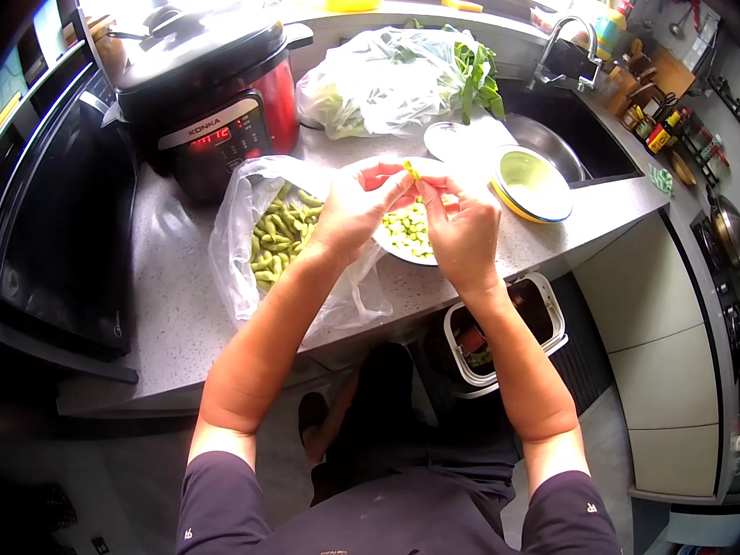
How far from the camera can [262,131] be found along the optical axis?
32.2 centimetres

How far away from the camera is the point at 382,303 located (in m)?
0.350

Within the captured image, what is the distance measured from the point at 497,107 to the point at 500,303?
556mm

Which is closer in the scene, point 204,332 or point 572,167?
point 204,332

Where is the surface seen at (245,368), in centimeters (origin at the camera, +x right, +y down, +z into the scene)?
(-13.1, 9.4, 26.7)

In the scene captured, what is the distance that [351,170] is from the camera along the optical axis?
11.77 inches

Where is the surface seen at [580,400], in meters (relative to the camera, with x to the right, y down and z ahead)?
(1.058, 0.629, 1.053)

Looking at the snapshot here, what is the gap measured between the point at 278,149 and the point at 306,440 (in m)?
0.896

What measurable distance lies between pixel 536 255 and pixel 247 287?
440mm

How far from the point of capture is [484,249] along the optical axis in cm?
26.3

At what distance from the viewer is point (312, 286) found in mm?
281

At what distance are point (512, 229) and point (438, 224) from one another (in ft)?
0.732

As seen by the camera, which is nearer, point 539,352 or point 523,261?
point 539,352

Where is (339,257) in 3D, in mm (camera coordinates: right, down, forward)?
(-30, -20, 283)

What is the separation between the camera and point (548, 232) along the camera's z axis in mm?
434

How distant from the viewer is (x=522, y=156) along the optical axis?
418 millimetres

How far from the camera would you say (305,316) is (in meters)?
0.298

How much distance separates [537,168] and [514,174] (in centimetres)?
4.6

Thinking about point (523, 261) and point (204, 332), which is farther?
point (523, 261)

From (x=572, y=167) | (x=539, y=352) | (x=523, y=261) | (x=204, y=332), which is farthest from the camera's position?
(x=572, y=167)

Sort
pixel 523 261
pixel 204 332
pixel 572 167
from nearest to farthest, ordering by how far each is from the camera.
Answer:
pixel 204 332 → pixel 523 261 → pixel 572 167

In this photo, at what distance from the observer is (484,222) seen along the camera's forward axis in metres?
0.251

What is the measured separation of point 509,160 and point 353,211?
1.083ft
